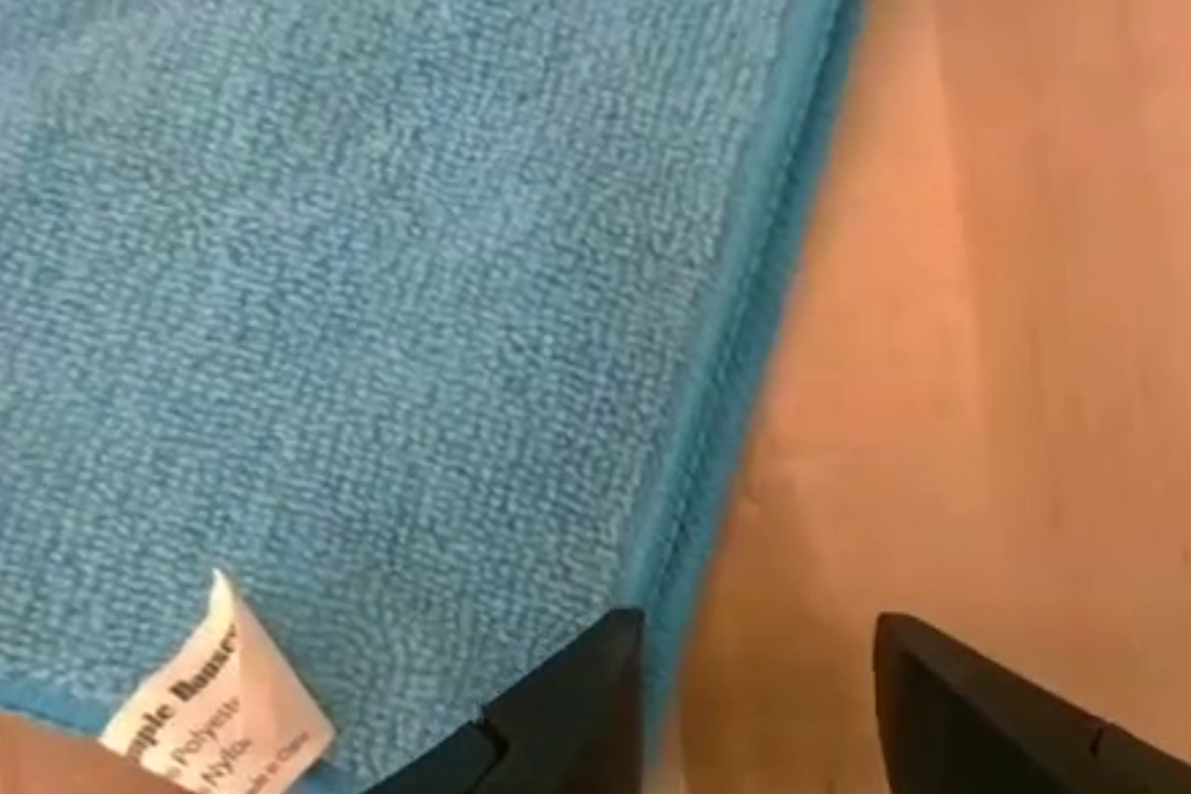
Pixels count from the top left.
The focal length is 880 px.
Input: If I'm looking through this camera, how far away is the small white tag? (Unit: m) No need to be exact. Leave out the unit.
Output: 0.10
Input: Can you estimate how wide the small white tag actually is? (Unit: m) No need to be exact. Leave out the unit.
Output: 0.02
